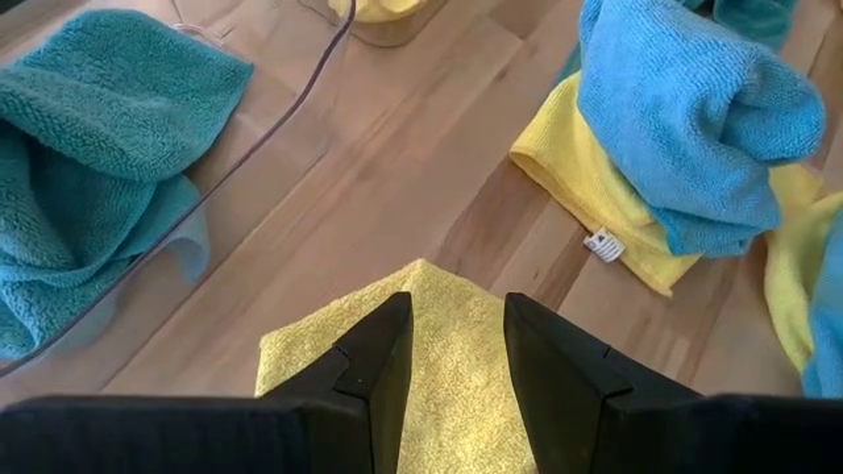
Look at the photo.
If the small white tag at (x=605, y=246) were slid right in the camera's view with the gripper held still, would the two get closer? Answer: no
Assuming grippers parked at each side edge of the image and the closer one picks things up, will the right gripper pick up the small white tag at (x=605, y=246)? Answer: yes
